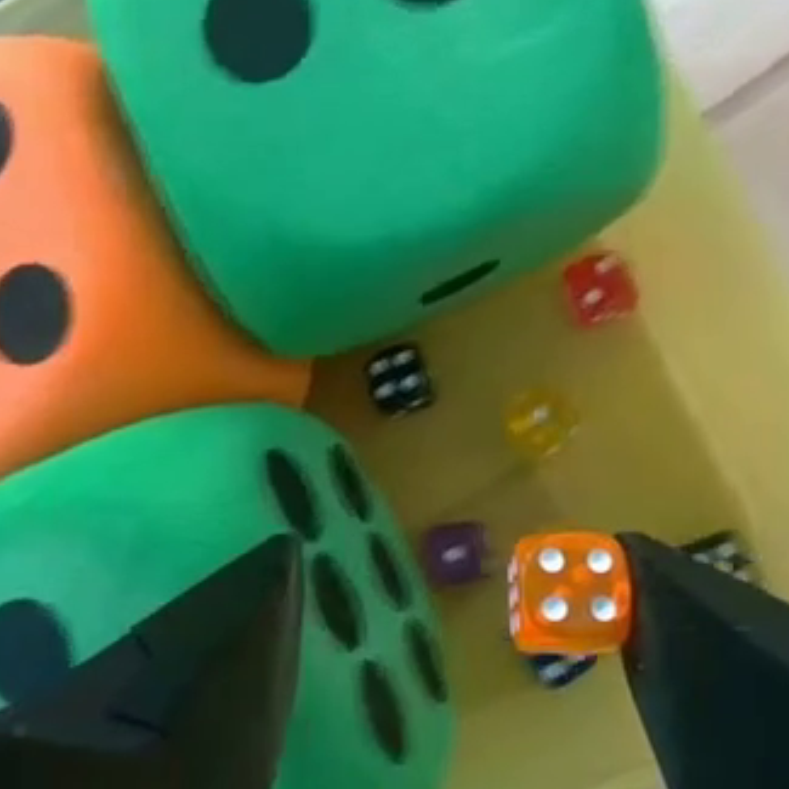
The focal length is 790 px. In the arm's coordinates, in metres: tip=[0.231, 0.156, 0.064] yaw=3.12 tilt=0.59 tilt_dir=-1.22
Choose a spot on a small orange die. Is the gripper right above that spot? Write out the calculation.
Small orange die: at (569, 576)
Going straight down, the gripper lands at: (514, 569)
Gap right in the picture ≈ 0.014 m
Gap up in the picture ≈ -0.003 m
Picture right, in the arm's axes = (cos(yaw), sin(yaw)) = (cos(3.12), sin(3.12)) = (-1.000, 0.022)
Picture up, in the arm's axes = (-sin(yaw), cos(yaw)) = (-0.022, -1.000)
Move = gap right × picture right + gap up × picture up = 0.014 × (-1.000, 0.022) + (-0.003) × (-0.022, -1.000) = (-0.014, 0.003) m
New position = tip + move = (0.231, 0.156) + (-0.014, 0.003) = (0.217, 0.159) m
Distance to move = √((-0.014)² + 0.003²) = 0.014 m
Lined up (within 0.02 m)? 0.014 < 0.02, so yes
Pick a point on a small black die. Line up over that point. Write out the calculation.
Small black die: at (396, 370)
Going straight down, the gripper lands at: (514, 569)
Gap right in the picture ≈ -0.027 m
Gap up in the picture ≈ 0.048 m
Picture right, in the arm's axes = (cos(yaw), sin(yaw)) = (cos(3.12), sin(3.12)) = (-1.000, 0.022)
Picture up, in the arm's axes = (-sin(yaw), cos(yaw)) = (-0.022, -1.000)
Move = gap right × picture right + gap up × picture up = -0.027 × (-1.000, 0.022) + 0.048 × (-0.022, -1.000) = (0.026, -0.049) m
New position = tip + move = (0.231, 0.156) + (0.026, -0.049) = (0.257, 0.107) m
Distance to move = √(0.026² + (-0.049)²) = 0.055 m
Lined up to begin with (within 0.02 m)? 0.055 ≥ 0.02, so no
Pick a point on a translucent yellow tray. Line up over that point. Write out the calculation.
Translucent yellow tray: at (719, 443)
Going straight down, the gripper lands at: (514, 569)
Gap right in the picture ≈ 0.047 m
Gap up in the picture ≈ 0.028 m
Picture right, in the arm's axes = (cos(yaw), sin(yaw)) = (cos(3.12), sin(3.12)) = (-1.000, 0.022)
Picture up, in the arm's axes = (-sin(yaw), cos(yaw)) = (-0.022, -1.000)
Move = gap right × picture right + gap up × picture up = 0.047 × (-1.000, 0.022) + 0.028 × (-0.022, -1.000) = (-0.048, -0.027) m
New position = tip + move = (0.231, 0.156) + (-0.048, -0.027) = (0.183, 0.129) m
Distance to move = √((-0.048)² + (-0.027)²) = 0.055 m
Lined up to begin with (within 0.02 m)? 0.055 ≥ 0.02, so no
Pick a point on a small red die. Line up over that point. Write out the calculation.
Small red die: at (603, 287)
Going straight down, the gripper lands at: (514, 569)
Gap right in the picture ≈ 0.024 m
Gap up in the picture ≈ 0.066 m
Picture right, in the arm's axes = (cos(yaw), sin(yaw)) = (cos(3.12), sin(3.12)) = (-1.000, 0.022)
Picture up, in the arm's axes = (-sin(yaw), cos(yaw)) = (-0.022, -1.000)
Move = gap right × picture right + gap up × picture up = 0.024 × (-1.000, 0.022) + 0.066 × (-0.022, -1.000) = (-0.025, -0.065) m
New position = tip + move = (0.231, 0.156) + (-0.025, -0.065) = (0.206, 0.091) m
Distance to move = √((-0.025)² + (-0.065)²) = 0.070 m
Lined up to begin with (within 0.02 m)? 0.070 ≥ 0.02, so no
